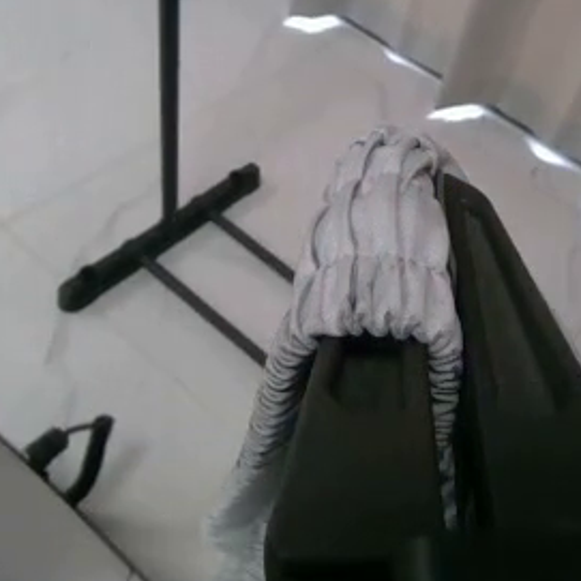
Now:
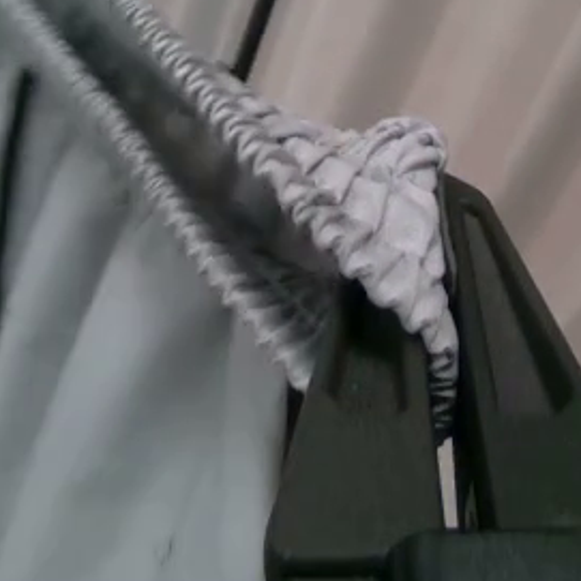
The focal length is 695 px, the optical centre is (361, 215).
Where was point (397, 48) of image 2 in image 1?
out of view
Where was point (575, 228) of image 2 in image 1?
out of view
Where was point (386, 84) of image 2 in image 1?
out of view
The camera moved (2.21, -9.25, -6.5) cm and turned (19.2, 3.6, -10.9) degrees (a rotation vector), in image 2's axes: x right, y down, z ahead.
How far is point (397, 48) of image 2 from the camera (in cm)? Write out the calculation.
Same point in image 1: out of view, so can't triangulate
Estimated depth ≈ 144.9 cm
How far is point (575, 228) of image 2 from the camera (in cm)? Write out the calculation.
Same point in image 1: out of view, so can't triangulate
Estimated depth ≈ 128.0 cm
